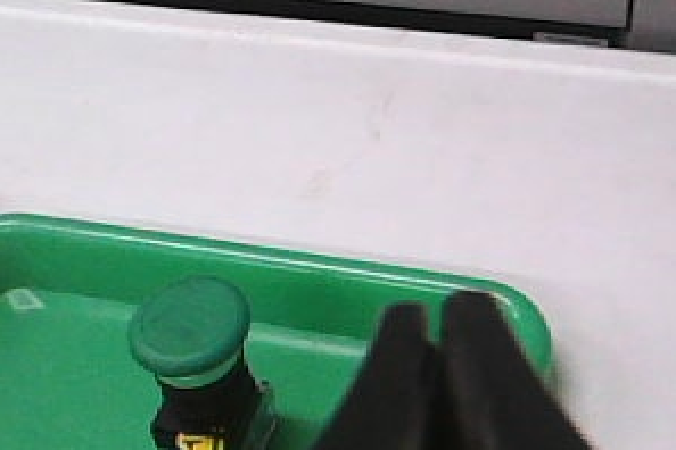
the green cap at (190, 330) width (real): 3.6 centimeters
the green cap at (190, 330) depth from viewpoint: 35.6 centimeters
